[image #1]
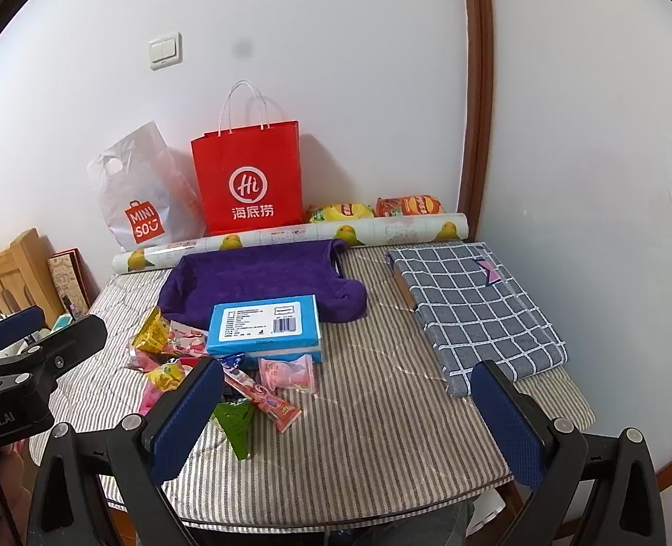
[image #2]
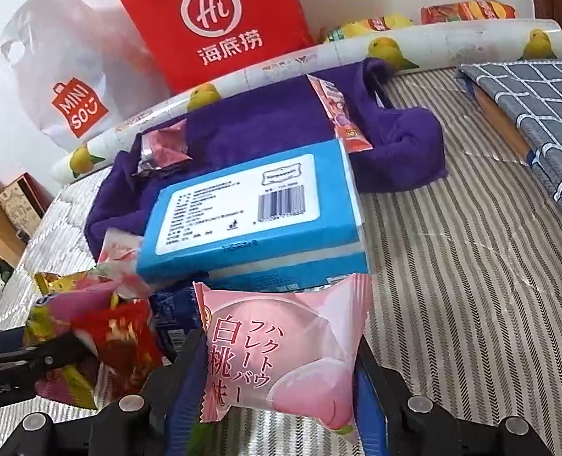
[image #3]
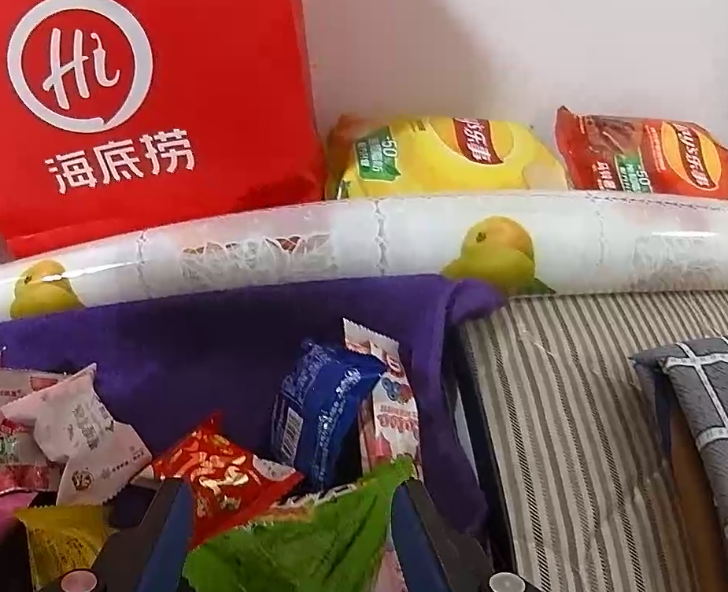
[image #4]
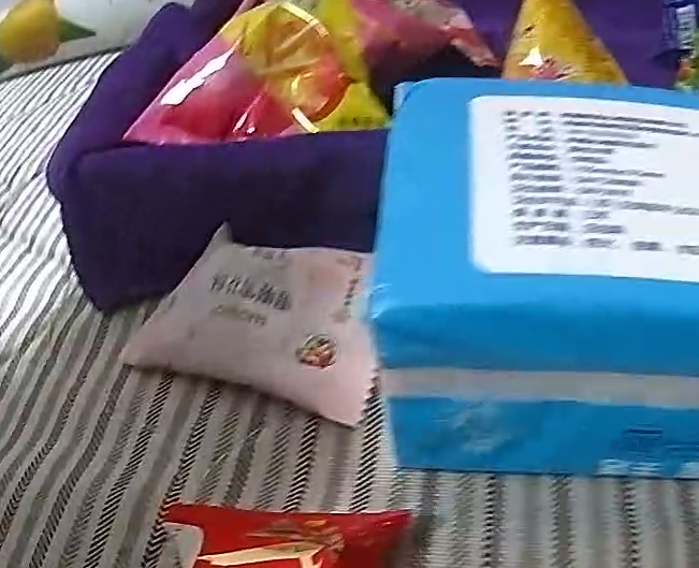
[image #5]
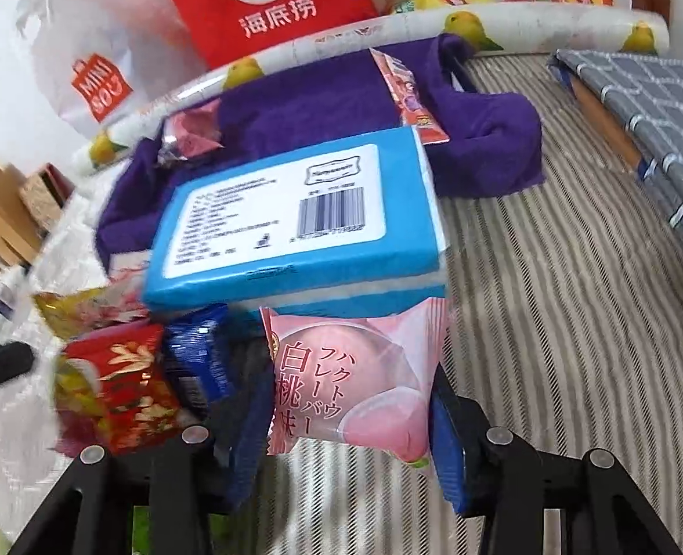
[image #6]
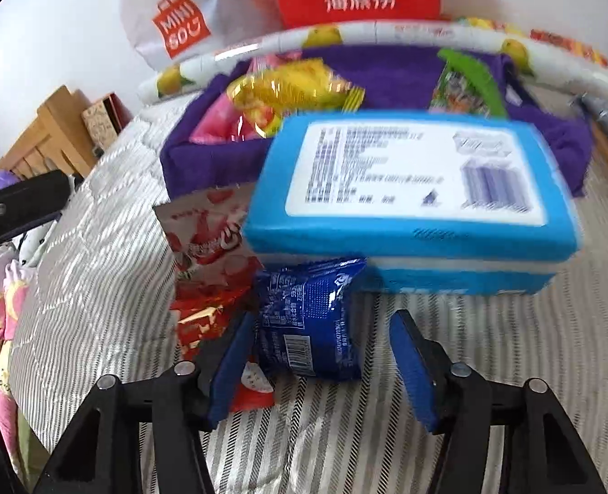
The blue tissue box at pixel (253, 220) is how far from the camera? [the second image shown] It's 20.8 cm away.
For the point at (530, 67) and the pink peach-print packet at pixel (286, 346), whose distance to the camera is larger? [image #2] The point at (530, 67) is further.
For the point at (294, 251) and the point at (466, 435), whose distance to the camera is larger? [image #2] The farther one is the point at (294, 251).
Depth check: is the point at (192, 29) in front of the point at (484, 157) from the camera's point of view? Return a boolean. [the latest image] False
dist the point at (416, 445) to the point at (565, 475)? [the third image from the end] 3.7 cm
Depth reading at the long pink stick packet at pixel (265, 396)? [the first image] 32.4 cm.
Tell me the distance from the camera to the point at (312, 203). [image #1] That's 77.2 cm.
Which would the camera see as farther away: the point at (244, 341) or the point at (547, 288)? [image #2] The point at (547, 288) is further.
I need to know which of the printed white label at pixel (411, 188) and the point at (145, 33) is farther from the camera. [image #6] My answer is the point at (145, 33).
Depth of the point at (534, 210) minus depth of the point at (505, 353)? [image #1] That's about 17.5 cm.
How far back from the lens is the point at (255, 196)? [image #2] Approximately 22.2 cm.
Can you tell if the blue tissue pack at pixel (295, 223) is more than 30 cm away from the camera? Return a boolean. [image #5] False
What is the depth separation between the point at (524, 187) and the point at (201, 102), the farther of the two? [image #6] 15.7 cm behind.
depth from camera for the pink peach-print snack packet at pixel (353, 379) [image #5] Looks like 10.7 cm.
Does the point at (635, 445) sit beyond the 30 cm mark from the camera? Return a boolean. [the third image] False
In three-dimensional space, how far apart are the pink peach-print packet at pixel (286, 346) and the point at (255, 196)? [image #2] Estimated: 13.3 cm.
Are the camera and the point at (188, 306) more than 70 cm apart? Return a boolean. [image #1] False
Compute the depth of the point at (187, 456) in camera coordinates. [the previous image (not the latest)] Around 6.6 cm.
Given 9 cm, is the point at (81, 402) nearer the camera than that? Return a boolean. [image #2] False
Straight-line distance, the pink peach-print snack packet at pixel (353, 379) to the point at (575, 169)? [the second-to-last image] Approximately 21.7 cm.
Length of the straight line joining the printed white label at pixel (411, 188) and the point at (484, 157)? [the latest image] About 4.4 cm apart.
